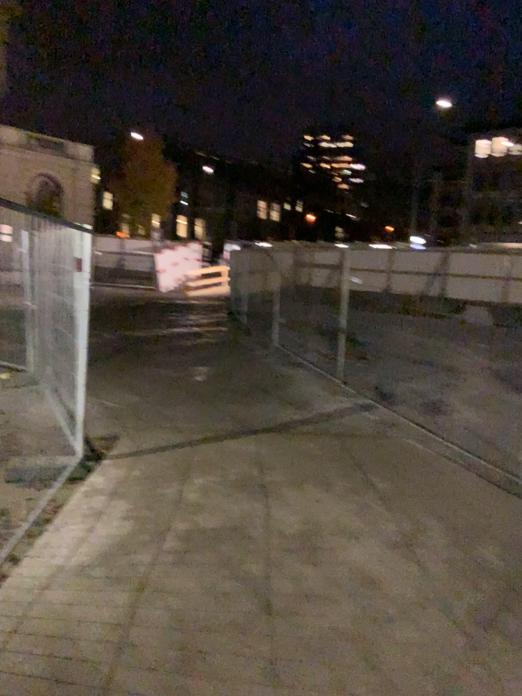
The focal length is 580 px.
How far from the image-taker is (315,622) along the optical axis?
2.49 m

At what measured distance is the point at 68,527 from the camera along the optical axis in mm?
3277

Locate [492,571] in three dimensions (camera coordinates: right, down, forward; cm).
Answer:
(122, 121, 305)

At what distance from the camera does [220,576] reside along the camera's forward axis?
2838 mm

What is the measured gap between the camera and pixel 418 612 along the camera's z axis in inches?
103

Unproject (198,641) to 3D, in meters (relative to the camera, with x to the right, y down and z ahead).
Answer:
(-0.24, 1.19, 2.29)

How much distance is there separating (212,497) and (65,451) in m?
1.08

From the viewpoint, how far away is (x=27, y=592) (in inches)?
101

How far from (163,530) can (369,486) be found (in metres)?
1.82

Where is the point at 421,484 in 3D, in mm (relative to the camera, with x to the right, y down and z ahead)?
(1298, 1154, 4660)

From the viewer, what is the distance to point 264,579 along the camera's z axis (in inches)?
112

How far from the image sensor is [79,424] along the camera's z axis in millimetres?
4102

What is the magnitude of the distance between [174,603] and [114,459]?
7.53 ft

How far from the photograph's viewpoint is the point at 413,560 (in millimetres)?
3152

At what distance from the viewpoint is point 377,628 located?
248cm
